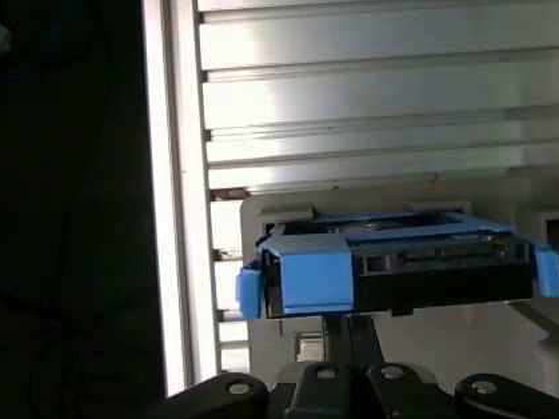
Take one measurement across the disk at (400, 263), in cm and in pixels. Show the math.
Actual size ≈ 11.4 cm
Opposite edges: (240, 271), (557, 256)
Size in pixels = √((557 - 240)² + (271 - 256)²) = 317 px
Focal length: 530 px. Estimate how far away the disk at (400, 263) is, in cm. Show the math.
Distance from the camera = focal length · actual size / size in pixels = 530 · 11.4 / 317 = 19.1 cm
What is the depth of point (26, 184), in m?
1.164
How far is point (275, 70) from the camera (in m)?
0.355
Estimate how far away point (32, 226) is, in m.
1.162
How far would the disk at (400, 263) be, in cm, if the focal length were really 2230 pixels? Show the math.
Distance from the camera = focal length · actual size / size in pixels = 2230 · 11.4 / 317 = 80.2 cm
